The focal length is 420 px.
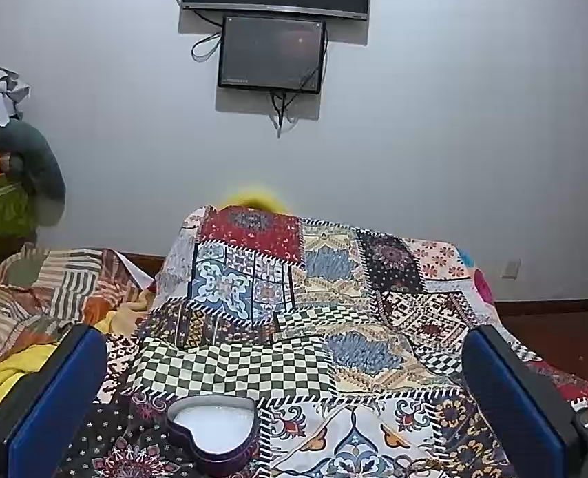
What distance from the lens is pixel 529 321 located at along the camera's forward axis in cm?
191.1

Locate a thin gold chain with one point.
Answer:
[422, 474]

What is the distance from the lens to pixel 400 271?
0.97 metres

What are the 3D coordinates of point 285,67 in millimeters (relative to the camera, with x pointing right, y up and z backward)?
(-30, 643, -1498)

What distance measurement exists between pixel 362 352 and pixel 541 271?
175.0cm

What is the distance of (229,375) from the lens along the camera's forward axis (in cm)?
51.7

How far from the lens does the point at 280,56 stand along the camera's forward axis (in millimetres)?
1484

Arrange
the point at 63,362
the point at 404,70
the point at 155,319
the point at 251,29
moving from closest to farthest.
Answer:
the point at 63,362
the point at 155,319
the point at 251,29
the point at 404,70

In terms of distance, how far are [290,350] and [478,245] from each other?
1.53 meters

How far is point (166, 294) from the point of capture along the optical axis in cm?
80.5

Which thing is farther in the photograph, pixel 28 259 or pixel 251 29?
pixel 251 29

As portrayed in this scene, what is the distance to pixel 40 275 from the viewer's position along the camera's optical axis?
105.3 cm

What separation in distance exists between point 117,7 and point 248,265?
51.97 inches

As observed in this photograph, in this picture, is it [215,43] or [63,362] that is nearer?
[63,362]

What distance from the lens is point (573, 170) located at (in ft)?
5.66

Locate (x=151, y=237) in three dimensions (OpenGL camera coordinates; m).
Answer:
(-0.620, 0.003, -1.780)

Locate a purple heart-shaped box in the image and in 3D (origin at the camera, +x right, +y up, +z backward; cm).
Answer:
(214, 431), at (-8.2, -20.3, -40.7)

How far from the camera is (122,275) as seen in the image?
112.4 centimetres

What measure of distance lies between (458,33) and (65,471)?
186.3cm

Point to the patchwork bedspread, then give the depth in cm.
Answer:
[352, 288], 89.8 cm
